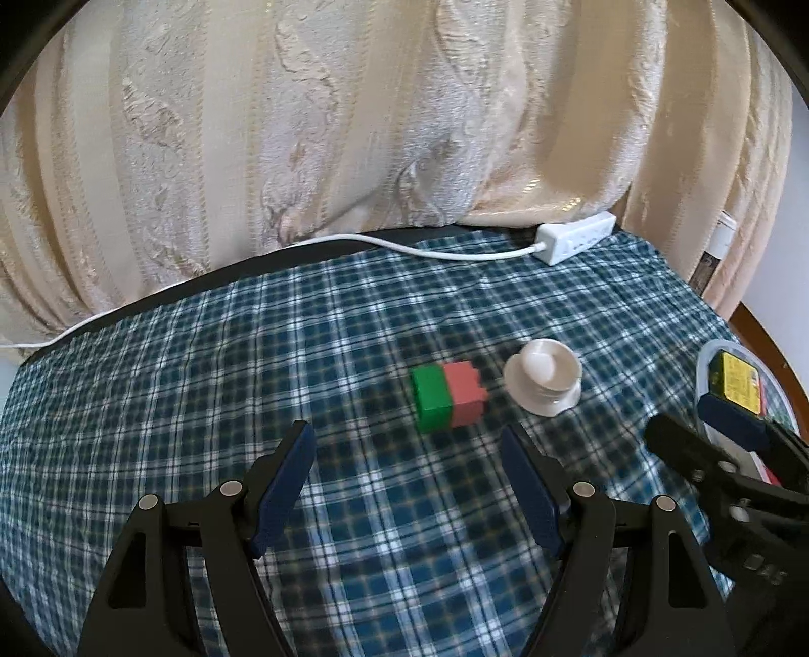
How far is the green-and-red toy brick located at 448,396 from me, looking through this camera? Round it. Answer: About 18 cm from the camera.
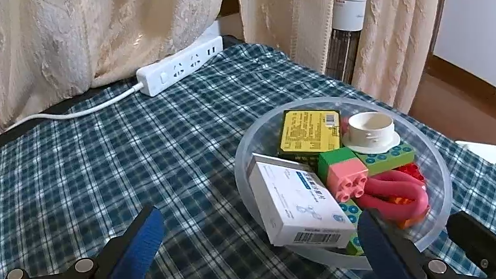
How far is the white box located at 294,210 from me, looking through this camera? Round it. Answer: About 18 cm from the camera.
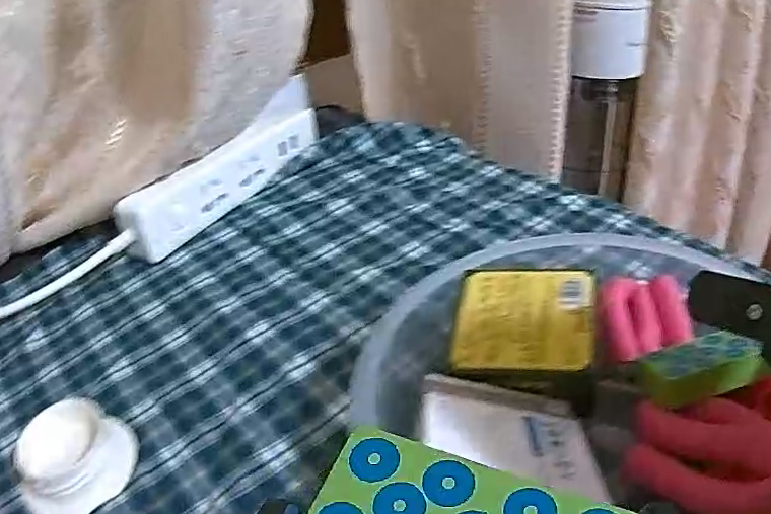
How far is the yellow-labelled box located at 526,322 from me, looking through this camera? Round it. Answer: About 27 cm from the camera.
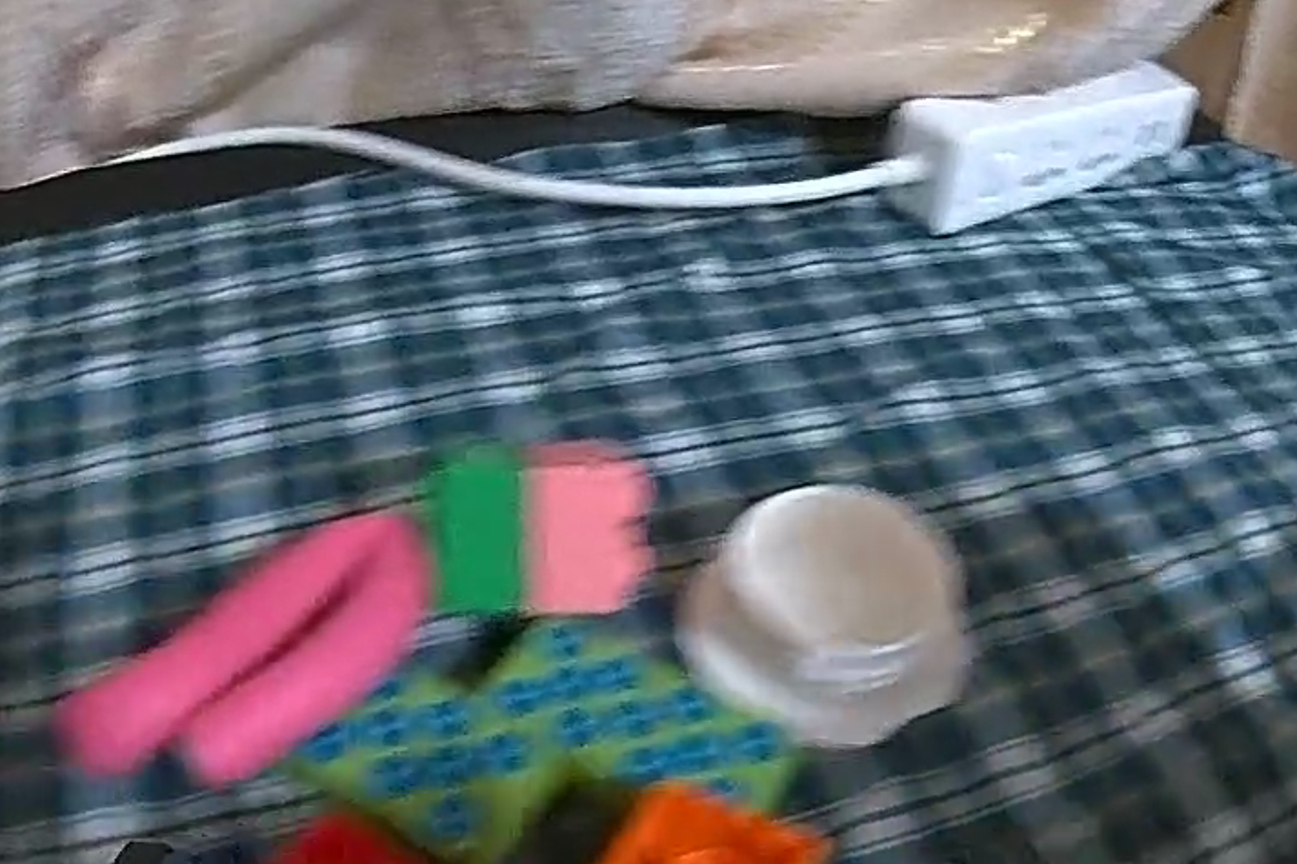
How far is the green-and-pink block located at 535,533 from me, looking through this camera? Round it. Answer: About 23 cm from the camera.
